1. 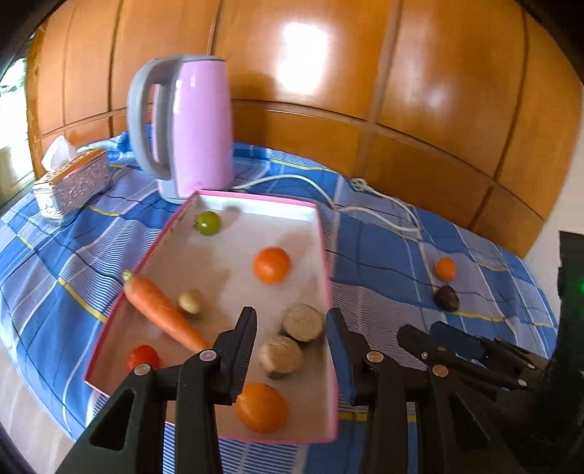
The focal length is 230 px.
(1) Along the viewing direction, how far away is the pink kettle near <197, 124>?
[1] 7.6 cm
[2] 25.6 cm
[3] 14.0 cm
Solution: [2] 25.6 cm
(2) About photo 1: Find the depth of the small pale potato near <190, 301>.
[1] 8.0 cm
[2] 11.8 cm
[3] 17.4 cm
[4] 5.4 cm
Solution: [3] 17.4 cm
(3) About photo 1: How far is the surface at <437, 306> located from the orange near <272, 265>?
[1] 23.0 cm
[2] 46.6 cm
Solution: [1] 23.0 cm
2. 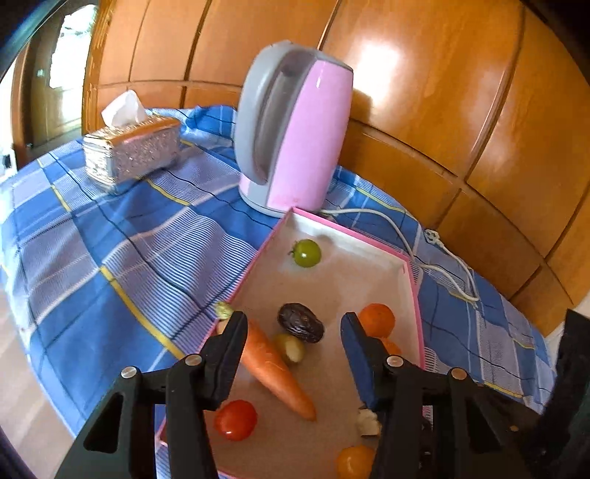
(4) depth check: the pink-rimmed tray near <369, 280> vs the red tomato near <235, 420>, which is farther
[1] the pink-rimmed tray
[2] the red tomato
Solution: [1] the pink-rimmed tray
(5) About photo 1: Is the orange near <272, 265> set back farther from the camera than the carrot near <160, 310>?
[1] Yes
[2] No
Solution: [1] Yes
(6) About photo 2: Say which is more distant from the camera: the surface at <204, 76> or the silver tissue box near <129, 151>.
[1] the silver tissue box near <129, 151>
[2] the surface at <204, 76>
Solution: [2] the surface at <204, 76>
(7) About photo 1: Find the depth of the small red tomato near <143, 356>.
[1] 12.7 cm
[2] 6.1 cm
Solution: [1] 12.7 cm
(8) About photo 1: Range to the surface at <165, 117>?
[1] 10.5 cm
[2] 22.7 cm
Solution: [2] 22.7 cm
